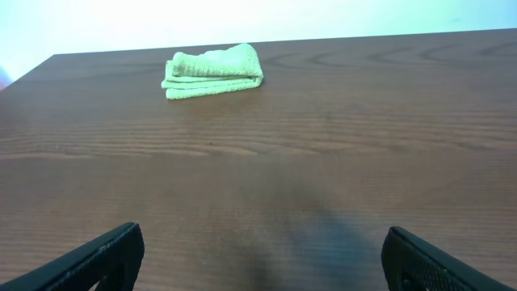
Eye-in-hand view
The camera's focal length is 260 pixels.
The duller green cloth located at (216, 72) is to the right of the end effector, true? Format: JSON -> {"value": false}
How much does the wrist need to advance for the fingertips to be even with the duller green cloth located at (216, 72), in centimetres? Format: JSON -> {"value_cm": 36.9}
